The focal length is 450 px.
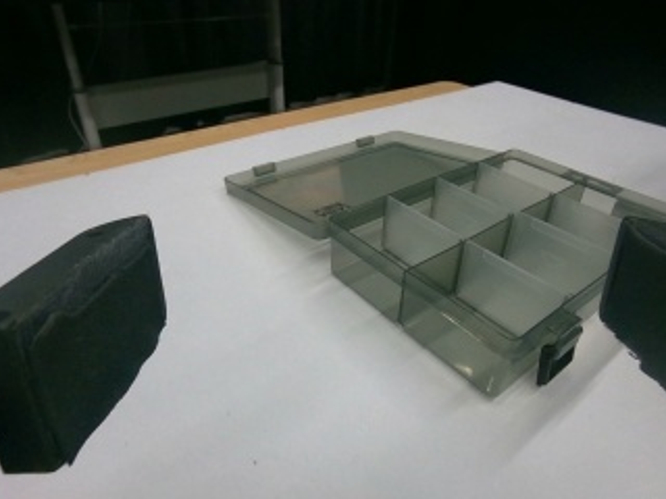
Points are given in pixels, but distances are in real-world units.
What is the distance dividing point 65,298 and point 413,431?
168 mm

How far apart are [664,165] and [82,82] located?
5.254 ft

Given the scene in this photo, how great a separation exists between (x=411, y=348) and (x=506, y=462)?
72 millimetres

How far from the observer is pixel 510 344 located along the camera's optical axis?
186mm

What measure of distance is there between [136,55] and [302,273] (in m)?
1.807

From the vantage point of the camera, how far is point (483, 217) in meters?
0.292

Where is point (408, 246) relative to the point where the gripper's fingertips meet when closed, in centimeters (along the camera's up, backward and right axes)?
(0.8, -17.7, 3.5)

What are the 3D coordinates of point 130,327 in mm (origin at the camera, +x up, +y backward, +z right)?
(-13, -78, -35)

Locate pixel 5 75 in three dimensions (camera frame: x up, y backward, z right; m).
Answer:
(0.601, -1.579, -1.131)

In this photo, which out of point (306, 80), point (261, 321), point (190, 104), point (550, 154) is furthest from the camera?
point (306, 80)

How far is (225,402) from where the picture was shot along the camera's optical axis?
20.7 cm

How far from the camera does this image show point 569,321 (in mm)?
205

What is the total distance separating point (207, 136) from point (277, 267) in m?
0.296

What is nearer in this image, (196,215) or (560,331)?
(560,331)

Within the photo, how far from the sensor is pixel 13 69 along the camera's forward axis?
5.213 ft

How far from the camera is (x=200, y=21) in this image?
1.818 meters

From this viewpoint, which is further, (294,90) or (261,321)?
(294,90)

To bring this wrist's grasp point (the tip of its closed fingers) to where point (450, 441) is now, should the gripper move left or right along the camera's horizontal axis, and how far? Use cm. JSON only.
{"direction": "right", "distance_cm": 3.6}

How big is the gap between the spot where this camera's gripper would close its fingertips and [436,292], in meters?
0.105

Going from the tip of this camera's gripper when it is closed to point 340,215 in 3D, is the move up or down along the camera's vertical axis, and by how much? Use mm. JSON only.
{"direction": "up", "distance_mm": 27}

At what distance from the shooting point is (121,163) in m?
0.459

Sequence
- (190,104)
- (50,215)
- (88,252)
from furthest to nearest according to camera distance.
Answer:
(190,104)
(50,215)
(88,252)

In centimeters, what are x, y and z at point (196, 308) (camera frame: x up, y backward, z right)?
(-3.4, -25.9, -7.7)

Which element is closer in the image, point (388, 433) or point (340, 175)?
point (388, 433)

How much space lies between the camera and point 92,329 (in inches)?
2.70

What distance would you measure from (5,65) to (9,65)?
1.3 cm

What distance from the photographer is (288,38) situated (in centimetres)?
214.8
